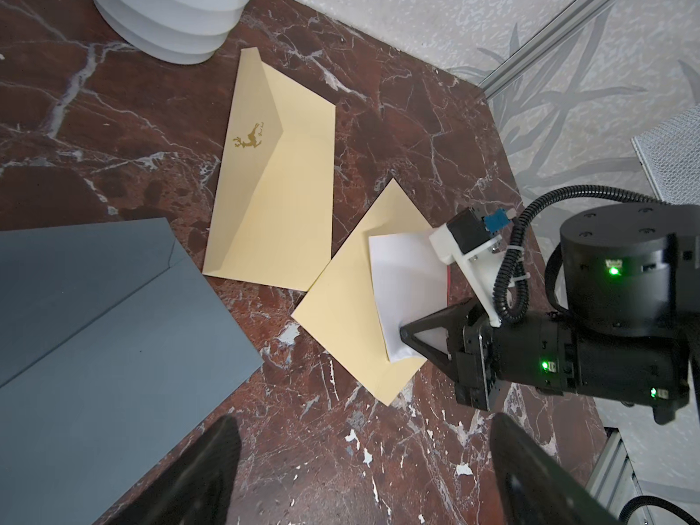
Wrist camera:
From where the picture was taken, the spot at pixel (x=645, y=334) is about 16.6 cm away.
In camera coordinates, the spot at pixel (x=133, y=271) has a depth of 20.7 cm.
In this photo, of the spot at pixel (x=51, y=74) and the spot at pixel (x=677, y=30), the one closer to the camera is the spot at pixel (x=51, y=74).
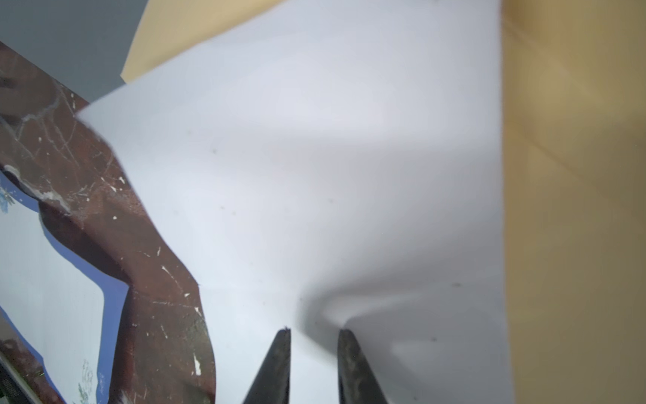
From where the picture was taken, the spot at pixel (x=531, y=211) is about 7.0 cm away.
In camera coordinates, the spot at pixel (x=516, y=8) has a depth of 6.4 cm.
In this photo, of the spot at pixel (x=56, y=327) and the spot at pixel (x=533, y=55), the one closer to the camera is the spot at pixel (x=533, y=55).
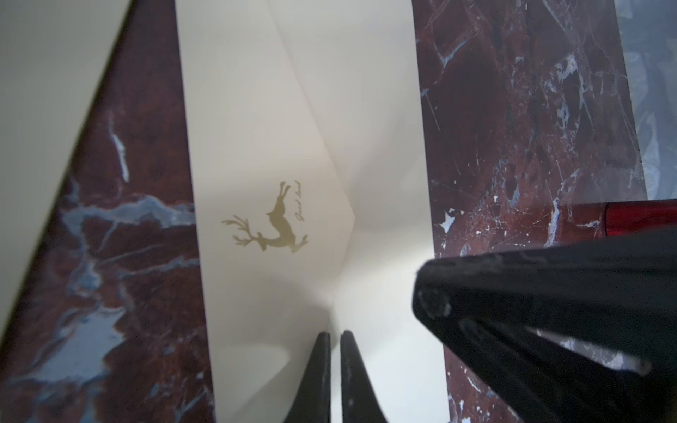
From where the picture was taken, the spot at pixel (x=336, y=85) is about 10.7 cm away.
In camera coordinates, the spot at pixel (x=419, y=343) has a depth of 12.4 cm.
